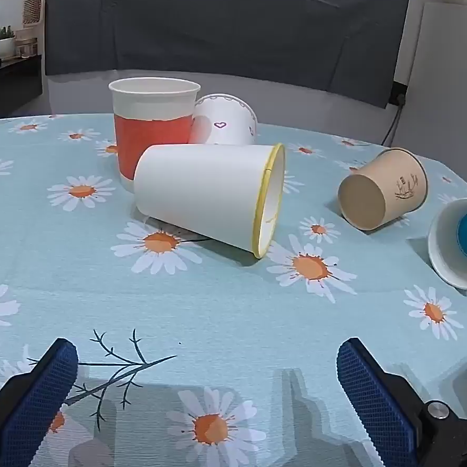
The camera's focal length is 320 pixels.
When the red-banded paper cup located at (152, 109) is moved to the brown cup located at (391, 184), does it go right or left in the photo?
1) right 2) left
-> 1
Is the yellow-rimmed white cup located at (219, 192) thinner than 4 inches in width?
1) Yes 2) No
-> 1
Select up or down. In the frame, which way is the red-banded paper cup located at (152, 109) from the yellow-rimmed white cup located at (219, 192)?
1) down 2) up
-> 2
